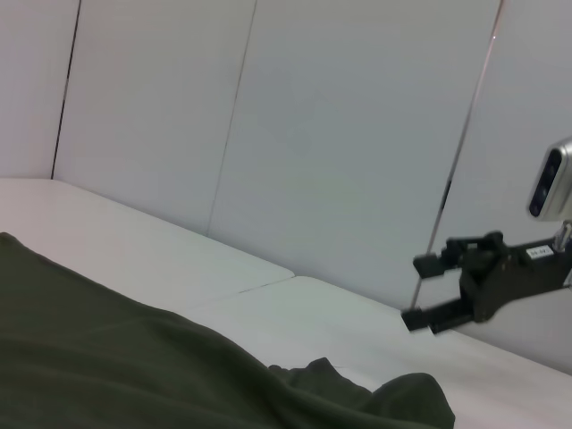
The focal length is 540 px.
Operator: How far away from the viewer does the spot at x=559, y=412 sit?
[1] 22.7 inches
[2] 35.1 inches
Robot: 1
Operator: The spot at x=559, y=412 from the spot at x=390, y=62, distance?
[1] 136.7 inches
[2] 20.0 inches
[3] 37.9 inches
[4] 72.0 inches
Robot: 2
Operator: What's the depth to the spot at x=504, y=266?
[1] 13.5 inches
[2] 20.1 inches
Robot: 2
Operator: Judging by depth only, is the spot at x=269, y=185 nearer to the viewer than the spot at x=122, y=180?
[1] Yes
[2] No
Robot: 1
Operator: In terms of depth, which comes first from the camera: the spot at x=20, y=21 or the spot at x=390, y=62?
[1] the spot at x=390, y=62
[2] the spot at x=20, y=21
Robot: 1
